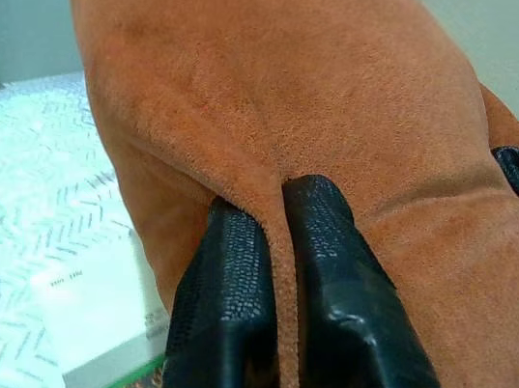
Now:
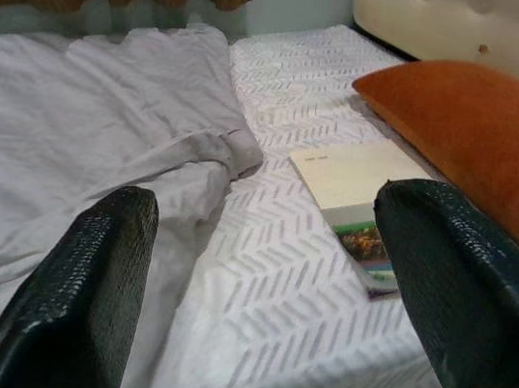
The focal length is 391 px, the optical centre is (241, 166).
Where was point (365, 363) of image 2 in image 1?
out of view
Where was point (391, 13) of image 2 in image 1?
hidden
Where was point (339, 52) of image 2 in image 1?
hidden
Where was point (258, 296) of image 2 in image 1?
out of view
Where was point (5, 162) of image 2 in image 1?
out of view
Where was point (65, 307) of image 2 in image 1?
on the gripper
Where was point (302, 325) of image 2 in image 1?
out of view
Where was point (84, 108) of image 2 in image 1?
out of view
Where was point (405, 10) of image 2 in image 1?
hidden
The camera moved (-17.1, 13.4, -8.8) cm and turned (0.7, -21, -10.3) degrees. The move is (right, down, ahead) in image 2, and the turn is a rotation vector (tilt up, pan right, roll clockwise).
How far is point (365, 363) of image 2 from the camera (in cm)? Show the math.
Same point in image 1: out of view, so can't triangulate
Depth ≈ 37.6 cm
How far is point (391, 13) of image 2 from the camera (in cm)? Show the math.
Same point in image 1: hidden, so can't triangulate
Depth ≈ 97.0 cm
